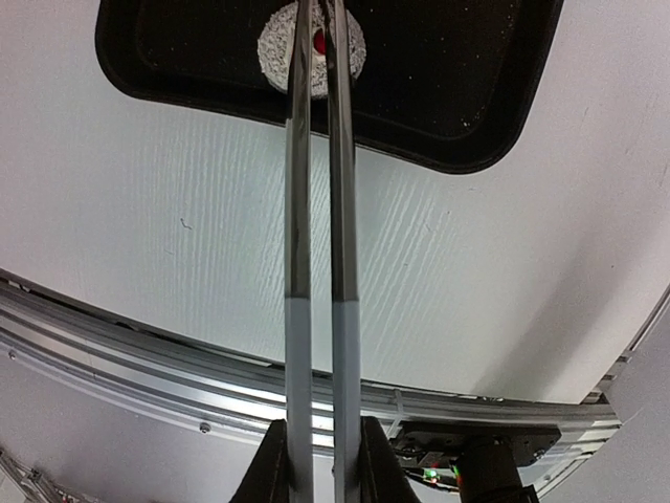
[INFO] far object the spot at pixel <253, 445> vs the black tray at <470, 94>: the spot at pixel <253, 445>
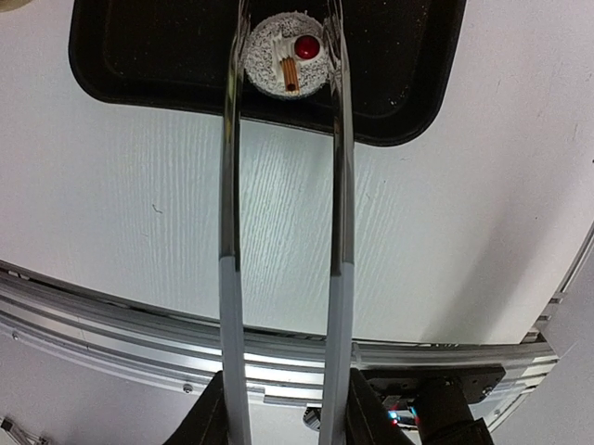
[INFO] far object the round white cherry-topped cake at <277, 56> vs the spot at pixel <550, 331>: the spot at pixel <550, 331>
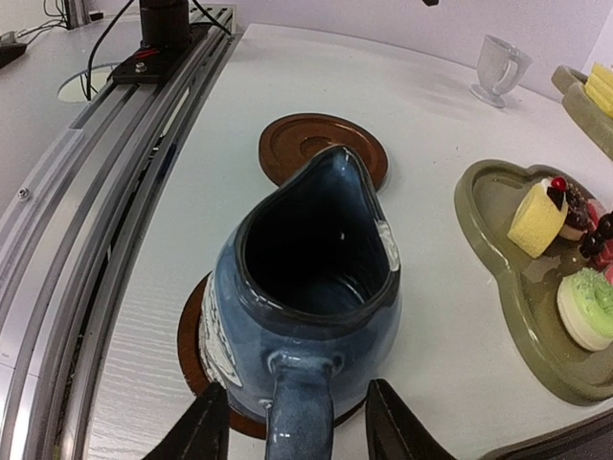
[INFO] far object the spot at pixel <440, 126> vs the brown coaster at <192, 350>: the spot at pixel <440, 126>
